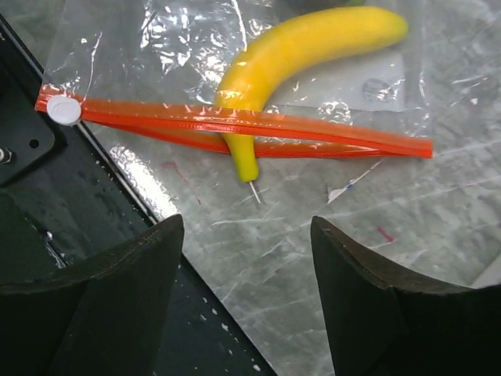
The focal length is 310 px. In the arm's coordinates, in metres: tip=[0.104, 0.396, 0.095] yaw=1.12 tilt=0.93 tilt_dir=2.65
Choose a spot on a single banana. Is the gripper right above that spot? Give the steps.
Single banana: at (305, 43)
Spot straight below the gripper: (244, 217)
Error right in the image ≈ 0.040 m
Error up in the image ≈ 0.116 m
Image right, in the arm's axes = (cos(yaw), sin(yaw)) = (cos(1.12), sin(1.12)) = (0.436, 0.900)
Image up, in the arm's axes = (-sin(yaw), cos(yaw)) = (-0.900, 0.436)
Move = error right * image right + error up * image up = 0.040 * (0.436, 0.900) + 0.116 * (-0.900, 0.436) = (-0.087, 0.087) m
Goal = tip + move = (0.104, 0.396) + (-0.087, 0.087) = (0.017, 0.483) m
Length of the move = sqrt((-0.087)^2 + 0.087^2) = 0.123 m
Lined up (within 0.02 m)? 0.123 >= 0.02, so no
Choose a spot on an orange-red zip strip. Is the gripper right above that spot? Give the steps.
Orange-red zip strip: at (328, 132)
Spot straight below the gripper: (244, 217)
Error right in the image ≈ 0.049 m
Error up in the image ≈ 0.053 m
Image right, in the arm's axes = (cos(yaw), sin(yaw)) = (cos(1.12), sin(1.12)) = (0.436, 0.900)
Image up, in the arm's axes = (-sin(yaw), cos(yaw)) = (-0.900, 0.436)
Move = error right * image right + error up * image up = 0.049 * (0.436, 0.900) + 0.053 * (-0.900, 0.436) = (-0.026, 0.067) m
Goal = tip + move = (0.104, 0.396) + (-0.026, 0.067) = (0.078, 0.463) m
Length of the move = sqrt((-0.026)^2 + 0.067^2) = 0.072 m
Lined up (within 0.02 m)? 0.072 >= 0.02, so no
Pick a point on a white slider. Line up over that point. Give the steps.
White slider: at (64, 110)
Spot straight below the gripper: (244, 217)
Error right in the image ≈ -0.096 m
Error up in the image ≈ 0.059 m
Image right, in the arm's axes = (cos(yaw), sin(yaw)) = (cos(1.12), sin(1.12)) = (0.436, 0.900)
Image up, in the arm's axes = (-sin(yaw), cos(yaw)) = (-0.900, 0.436)
Move = error right * image right + error up * image up = -0.096 * (0.436, 0.900) + 0.059 * (-0.900, 0.436) = (-0.095, -0.061) m
Goal = tip + move = (0.104, 0.396) + (-0.095, -0.061) = (0.009, 0.335) m
Length of the move = sqrt((-0.095)^2 + (-0.061)^2) = 0.113 m
Lined up before the move (within 0.02 m)? 0.113 >= 0.02, so no
